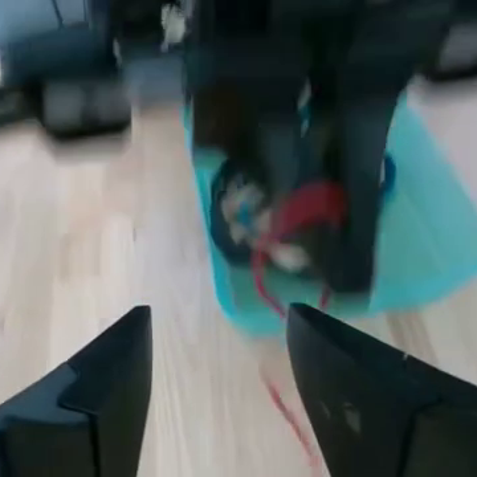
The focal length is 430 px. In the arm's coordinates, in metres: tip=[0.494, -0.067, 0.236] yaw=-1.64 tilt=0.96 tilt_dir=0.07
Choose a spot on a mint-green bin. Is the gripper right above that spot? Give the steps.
Mint-green bin: at (436, 239)
Where the gripper would land: (258, 455)
Offset right in the image ≈ 0.162 m
Offset up in the image ≈ 0.154 m
Image right, in the arm's axes = (cos(yaw), sin(yaw)) = (cos(-1.64), sin(-1.64)) = (-0.069, -0.998)
Image up, in the arm's axes = (-sin(yaw), cos(yaw)) = (0.998, -0.069)
Move = offset right × image right + offset up × image up = 0.162 × (-0.069, -0.998) + 0.154 × (0.998, -0.069) = (0.143, -0.172) m
New position = tip + move = (0.494, -0.067) + (0.143, -0.172) = (0.637, -0.239) m
Distance to move = √(0.143² + (-0.172)²) = 0.224 m
Lined up (within 0.02 m)? 0.224 ≥ 0.02, so no
